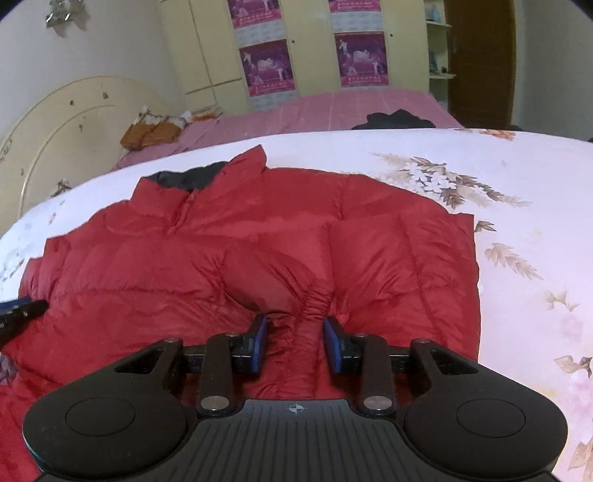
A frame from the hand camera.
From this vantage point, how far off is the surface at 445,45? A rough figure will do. 172 cm.
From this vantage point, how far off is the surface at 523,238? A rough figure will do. 18 cm.
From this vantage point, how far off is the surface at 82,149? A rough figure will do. 106 cm.
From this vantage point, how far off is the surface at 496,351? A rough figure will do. 13 cm.
